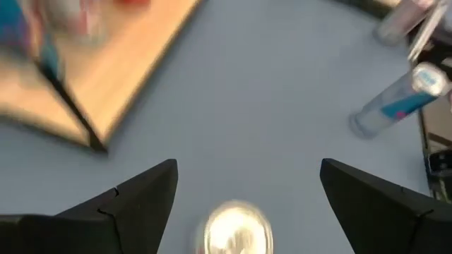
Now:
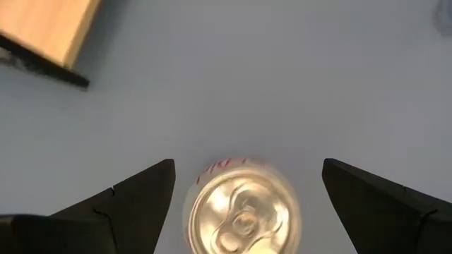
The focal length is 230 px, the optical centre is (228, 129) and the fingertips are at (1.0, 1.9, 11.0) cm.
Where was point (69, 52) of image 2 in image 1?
[109, 126]
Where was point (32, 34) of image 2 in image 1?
[90, 107]
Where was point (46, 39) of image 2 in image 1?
[98, 113]
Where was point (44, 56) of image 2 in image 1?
[91, 127]
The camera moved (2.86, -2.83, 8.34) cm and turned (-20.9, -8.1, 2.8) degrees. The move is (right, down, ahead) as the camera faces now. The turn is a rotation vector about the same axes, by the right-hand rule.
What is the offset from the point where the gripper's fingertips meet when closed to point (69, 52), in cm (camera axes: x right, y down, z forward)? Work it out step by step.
In image 1: (109, 126)
Lens distortion: small
Without the rotation = (109, 126) rotated by (20.9, 8.1, -2.8) degrees = (139, 46)
Shift in x = 139 - 69 = 70 px
Pixels from centre = 139 - 228 = -89 px
Depth = (focal length × move right - pixels from centre × move ahead) / shift = (230 × 2.86 - (-89) × 8.34) / 70 = (657.8 - (-742.26)) / 70 = 1400.06 / 70 = 20.0 cm
Right of the camera ≈ -14.0 cm
Down from the camera ≈ -6.8 cm
From the fingertips = (right, down, depth) - fingertips = (-14.0, -6.8, 20.0) - (1.0, 1.9, 11.0) = (-15.0, -8.7, 9.0) cm
Between the fingers? no
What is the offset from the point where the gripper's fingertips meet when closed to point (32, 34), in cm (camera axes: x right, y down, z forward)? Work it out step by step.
In image 1: (90, 107)
Lens distortion: small
Without the rotation = (90, 107) rotated by (20.9, 8.1, -2.8) degrees = (117, 27)
Shift in x = 117 - 32 = 85 px
Pixels from centre = 117 - 228 = -111 px
Depth = (focal length × move right - pixels from centre × move ahead) / shift = (230 × 2.86 - (-111) × 8.34) / 85 = (657.8 - (-925.74)) / 85 = 1583.54 / 85 = 18.6 cm
Right of the camera ≈ -16.1 cm
Down from the camera ≈ -7.8 cm
From the fingertips = (right, down, depth) - fingertips = (-16.1, -7.8, 18.6) - (1.0, 1.9, 11.0) = (-17.1, -9.7, 7.6) cm
Between the fingers? no
